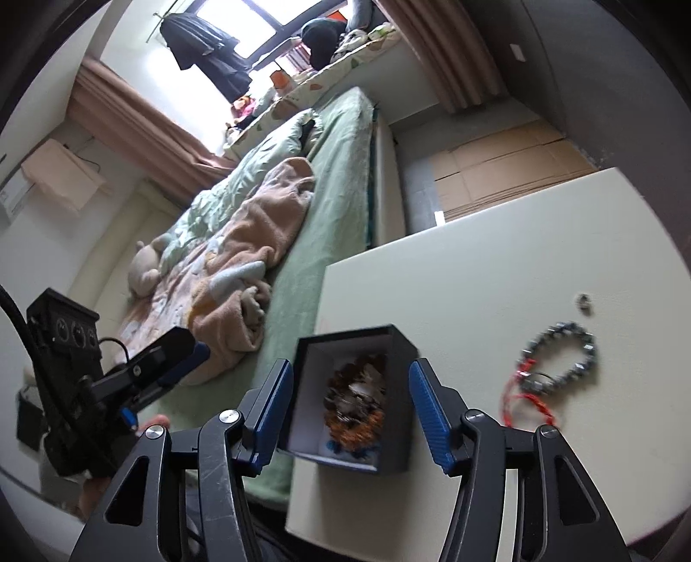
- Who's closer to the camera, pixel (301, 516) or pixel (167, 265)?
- pixel (301, 516)
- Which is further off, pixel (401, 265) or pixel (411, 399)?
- pixel (401, 265)
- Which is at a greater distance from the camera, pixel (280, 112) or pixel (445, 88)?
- pixel (280, 112)
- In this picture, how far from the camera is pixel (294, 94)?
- about 130.7 cm
